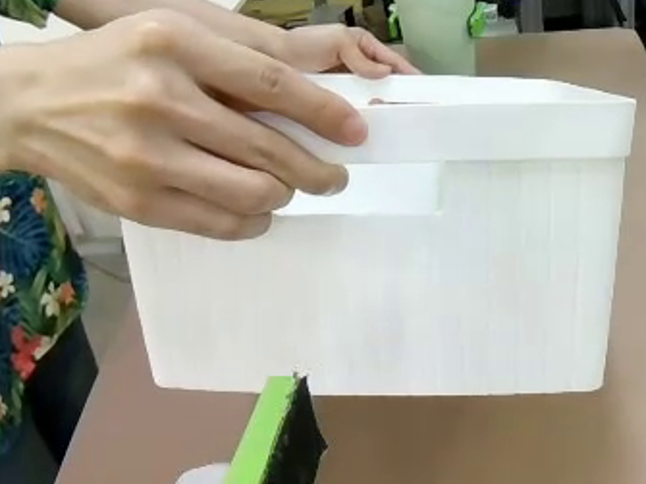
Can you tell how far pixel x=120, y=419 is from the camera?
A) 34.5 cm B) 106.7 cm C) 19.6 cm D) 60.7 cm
D)
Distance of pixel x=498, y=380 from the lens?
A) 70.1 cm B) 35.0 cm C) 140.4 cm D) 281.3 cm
B)
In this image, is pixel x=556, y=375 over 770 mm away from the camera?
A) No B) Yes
A)
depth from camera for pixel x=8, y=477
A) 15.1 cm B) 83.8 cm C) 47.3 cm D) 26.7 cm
B)
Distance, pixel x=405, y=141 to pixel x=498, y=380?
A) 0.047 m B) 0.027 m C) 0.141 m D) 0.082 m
C)
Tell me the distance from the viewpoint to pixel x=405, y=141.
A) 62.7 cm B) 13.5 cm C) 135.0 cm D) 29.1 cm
D)
